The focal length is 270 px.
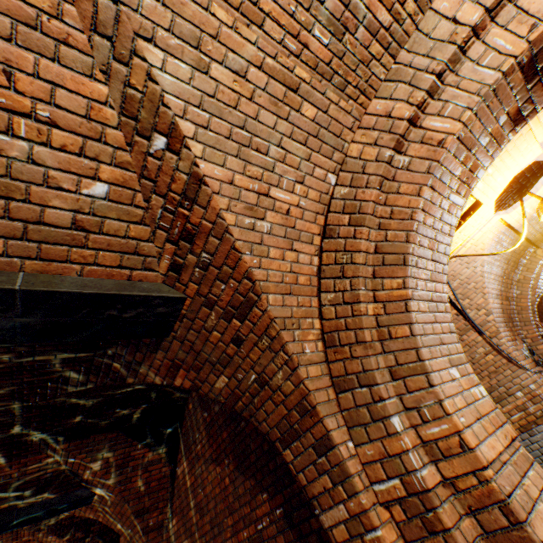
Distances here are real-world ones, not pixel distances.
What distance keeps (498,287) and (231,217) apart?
6.13 meters

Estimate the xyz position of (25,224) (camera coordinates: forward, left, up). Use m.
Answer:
(1.64, 1.48, 0.28)

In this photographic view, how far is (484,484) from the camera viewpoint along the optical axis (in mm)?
1501

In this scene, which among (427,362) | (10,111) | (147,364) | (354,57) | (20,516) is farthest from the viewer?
(20,516)

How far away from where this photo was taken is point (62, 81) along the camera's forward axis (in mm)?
1411

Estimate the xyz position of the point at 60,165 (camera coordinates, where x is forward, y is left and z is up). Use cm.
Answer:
(158, 123, 62)

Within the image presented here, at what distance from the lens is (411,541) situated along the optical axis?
5.32 ft

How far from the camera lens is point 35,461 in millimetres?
3930

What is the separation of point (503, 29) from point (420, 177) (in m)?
0.90

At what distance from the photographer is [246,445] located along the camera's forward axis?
10.5ft

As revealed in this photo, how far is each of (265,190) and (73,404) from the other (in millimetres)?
3730

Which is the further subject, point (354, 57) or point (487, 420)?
point (354, 57)

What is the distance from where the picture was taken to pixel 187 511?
4.25 meters

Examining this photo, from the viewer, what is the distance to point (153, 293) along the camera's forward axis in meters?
2.14

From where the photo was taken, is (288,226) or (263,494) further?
(263,494)

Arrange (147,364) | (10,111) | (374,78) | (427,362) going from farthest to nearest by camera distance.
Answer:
(147,364)
(374,78)
(427,362)
(10,111)

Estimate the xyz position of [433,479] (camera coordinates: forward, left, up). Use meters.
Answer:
(1.61, -0.96, -1.23)

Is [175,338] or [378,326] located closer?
[378,326]

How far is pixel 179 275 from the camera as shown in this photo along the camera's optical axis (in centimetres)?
220

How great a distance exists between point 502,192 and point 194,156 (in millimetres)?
4101

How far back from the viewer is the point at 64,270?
6.11 ft

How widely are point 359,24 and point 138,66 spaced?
4.86ft

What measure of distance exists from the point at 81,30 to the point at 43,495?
6260 millimetres
